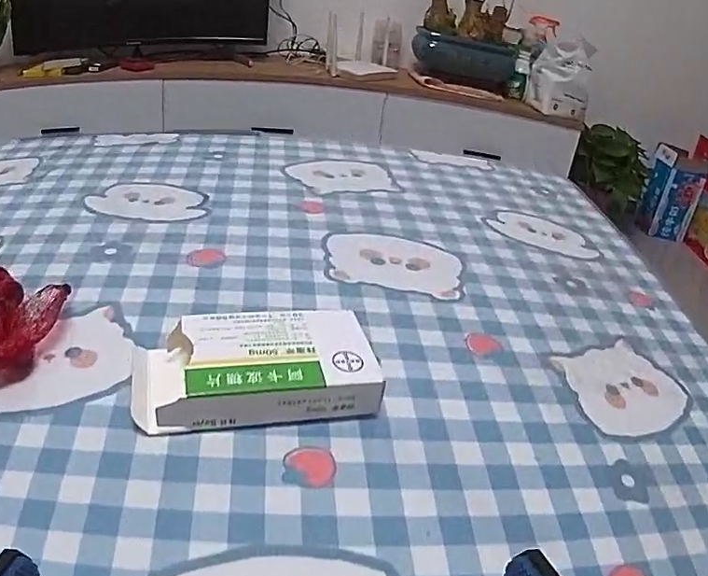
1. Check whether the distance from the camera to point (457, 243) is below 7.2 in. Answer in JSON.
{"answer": false}
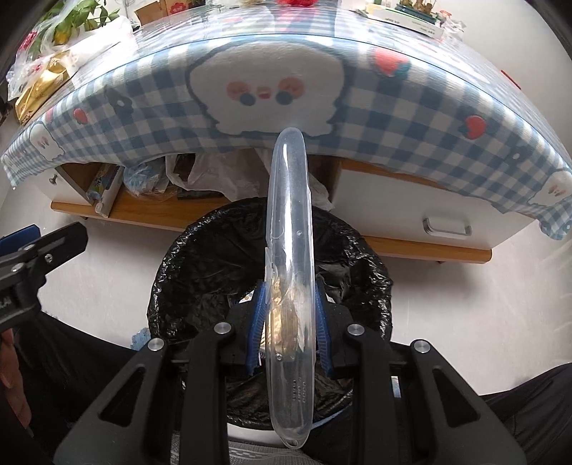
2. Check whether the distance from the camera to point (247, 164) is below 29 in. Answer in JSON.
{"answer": true}
